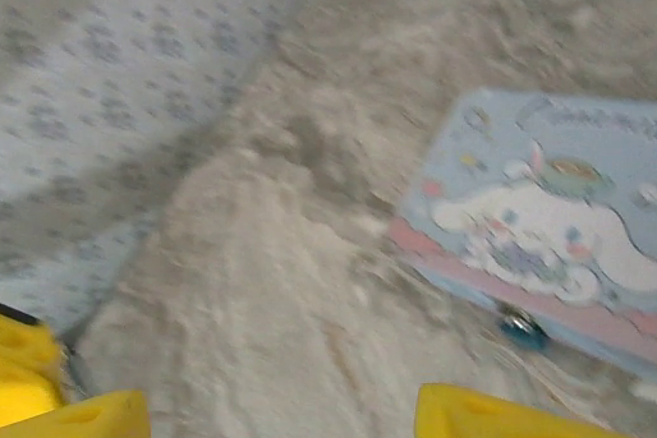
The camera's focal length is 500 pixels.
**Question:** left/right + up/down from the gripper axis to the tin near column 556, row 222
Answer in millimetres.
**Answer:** The gripper should go 150 millimetres to the right and 42 millimetres down.

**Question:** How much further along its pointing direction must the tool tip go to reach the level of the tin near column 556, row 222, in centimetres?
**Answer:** Roughly 17.1 centimetres ahead of the tips.

